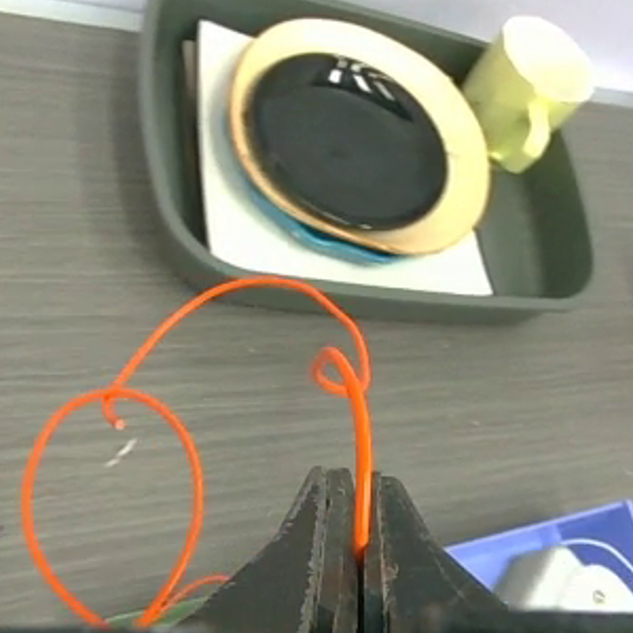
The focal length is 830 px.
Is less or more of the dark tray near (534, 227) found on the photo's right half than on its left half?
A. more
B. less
A
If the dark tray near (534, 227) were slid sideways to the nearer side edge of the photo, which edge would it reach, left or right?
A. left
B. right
B
